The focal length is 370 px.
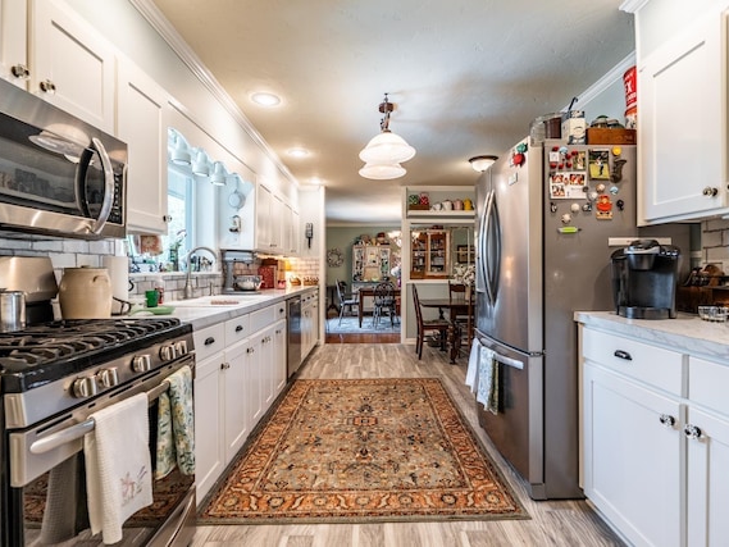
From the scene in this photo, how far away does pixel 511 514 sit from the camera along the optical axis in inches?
66.1

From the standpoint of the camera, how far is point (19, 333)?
1.16 meters

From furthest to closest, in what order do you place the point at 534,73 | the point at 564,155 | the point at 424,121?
1. the point at 424,121
2. the point at 534,73
3. the point at 564,155

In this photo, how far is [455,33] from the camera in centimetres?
204

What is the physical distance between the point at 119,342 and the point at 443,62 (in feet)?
7.51

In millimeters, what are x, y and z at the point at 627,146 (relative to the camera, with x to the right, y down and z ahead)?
(1268, -611, 1743)

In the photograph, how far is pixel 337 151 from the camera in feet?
13.6

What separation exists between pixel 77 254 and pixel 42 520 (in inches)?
46.6

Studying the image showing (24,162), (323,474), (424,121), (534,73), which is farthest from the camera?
(424,121)

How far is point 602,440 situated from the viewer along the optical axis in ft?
5.12

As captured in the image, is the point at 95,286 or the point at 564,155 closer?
the point at 95,286

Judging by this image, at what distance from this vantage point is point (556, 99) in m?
2.79

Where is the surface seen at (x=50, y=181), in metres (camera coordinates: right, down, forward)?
(-0.98, -0.29, 1.21)

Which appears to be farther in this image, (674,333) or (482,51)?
(482,51)

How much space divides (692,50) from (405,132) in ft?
7.60

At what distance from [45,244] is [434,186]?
200 inches

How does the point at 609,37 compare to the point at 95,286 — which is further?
the point at 609,37

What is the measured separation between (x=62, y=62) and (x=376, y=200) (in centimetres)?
571

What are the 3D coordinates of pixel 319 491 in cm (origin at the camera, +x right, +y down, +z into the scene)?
(-22, 110, 190)

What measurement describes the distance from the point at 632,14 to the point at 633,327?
1607 millimetres

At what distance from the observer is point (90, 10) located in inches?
61.5

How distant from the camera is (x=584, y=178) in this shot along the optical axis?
68.3 inches

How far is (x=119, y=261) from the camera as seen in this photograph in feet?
5.64
